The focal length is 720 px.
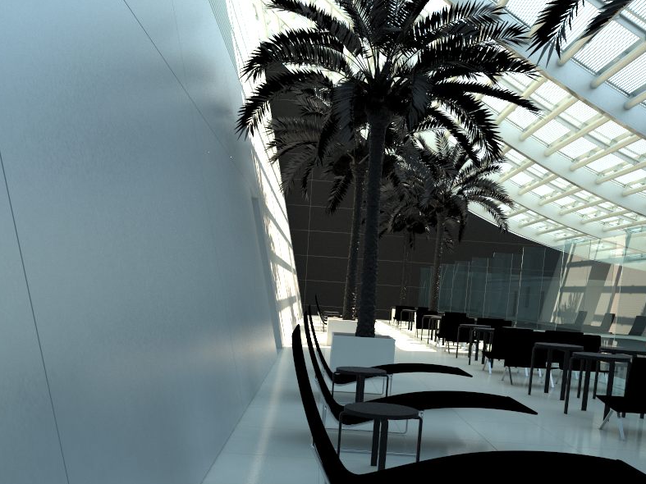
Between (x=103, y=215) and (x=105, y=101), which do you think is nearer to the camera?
(x=103, y=215)

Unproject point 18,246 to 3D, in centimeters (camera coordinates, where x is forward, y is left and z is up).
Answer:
(249, 105, -2)

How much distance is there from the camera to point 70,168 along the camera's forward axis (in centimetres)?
325

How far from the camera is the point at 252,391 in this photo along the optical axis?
8.53 metres

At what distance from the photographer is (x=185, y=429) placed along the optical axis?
448 centimetres

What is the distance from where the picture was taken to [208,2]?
11.8m

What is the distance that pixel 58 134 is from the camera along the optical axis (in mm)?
3199

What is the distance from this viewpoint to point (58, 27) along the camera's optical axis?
354 centimetres

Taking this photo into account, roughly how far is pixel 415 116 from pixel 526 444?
5115mm

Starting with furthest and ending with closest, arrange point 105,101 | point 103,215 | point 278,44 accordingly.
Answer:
point 278,44 > point 105,101 > point 103,215

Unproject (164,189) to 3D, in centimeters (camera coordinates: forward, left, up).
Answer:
(536, 115, 37)

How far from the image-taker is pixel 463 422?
773 centimetres

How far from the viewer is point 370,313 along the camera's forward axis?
465 inches

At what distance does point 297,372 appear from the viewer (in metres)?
3.34

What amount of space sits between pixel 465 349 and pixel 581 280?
17.0ft

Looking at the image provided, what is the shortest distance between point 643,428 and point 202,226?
5470mm

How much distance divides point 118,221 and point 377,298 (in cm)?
3291

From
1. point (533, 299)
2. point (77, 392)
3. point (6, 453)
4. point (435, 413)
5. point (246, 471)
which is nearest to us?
point (6, 453)

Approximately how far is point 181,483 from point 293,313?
20262mm

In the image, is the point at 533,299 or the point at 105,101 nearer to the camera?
the point at 105,101

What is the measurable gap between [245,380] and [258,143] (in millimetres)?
12376

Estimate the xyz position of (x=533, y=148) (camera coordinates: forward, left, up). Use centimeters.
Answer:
(2413, -681, 296)

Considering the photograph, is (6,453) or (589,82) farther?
(589,82)
